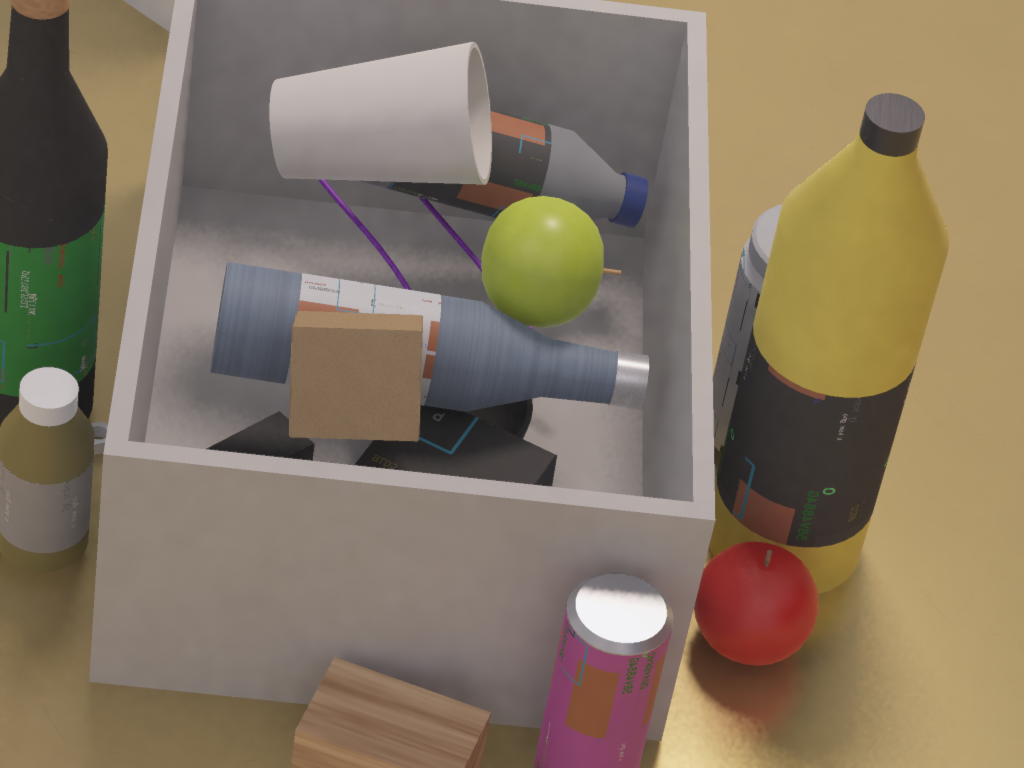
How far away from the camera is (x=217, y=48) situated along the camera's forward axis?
79.13 inches

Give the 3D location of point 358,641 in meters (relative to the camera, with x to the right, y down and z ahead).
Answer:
(-0.078, 0.131, 1.779)

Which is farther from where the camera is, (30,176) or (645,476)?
(645,476)

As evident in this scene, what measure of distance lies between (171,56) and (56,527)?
0.887 feet

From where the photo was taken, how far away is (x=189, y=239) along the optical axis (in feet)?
6.731

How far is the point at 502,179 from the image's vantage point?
1962 mm

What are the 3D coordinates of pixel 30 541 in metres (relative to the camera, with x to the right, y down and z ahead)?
(-0.254, 0.083, 1.840)

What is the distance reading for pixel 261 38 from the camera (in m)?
2.004

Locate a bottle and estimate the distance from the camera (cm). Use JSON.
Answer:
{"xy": [833, 349], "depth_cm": 178.2}

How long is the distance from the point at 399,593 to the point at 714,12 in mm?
654

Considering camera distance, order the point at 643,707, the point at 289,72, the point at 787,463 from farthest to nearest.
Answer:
the point at 289,72, the point at 787,463, the point at 643,707

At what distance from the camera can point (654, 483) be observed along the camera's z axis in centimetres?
189.6

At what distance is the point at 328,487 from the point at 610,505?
138 mm

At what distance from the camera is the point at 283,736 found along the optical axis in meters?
1.798

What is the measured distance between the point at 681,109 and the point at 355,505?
0.378 meters

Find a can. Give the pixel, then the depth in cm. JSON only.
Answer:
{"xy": [605, 674], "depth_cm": 170.4}

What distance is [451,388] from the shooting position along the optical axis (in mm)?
1848

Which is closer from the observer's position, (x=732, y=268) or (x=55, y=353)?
(x=55, y=353)

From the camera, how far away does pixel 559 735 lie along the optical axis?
175.0 centimetres
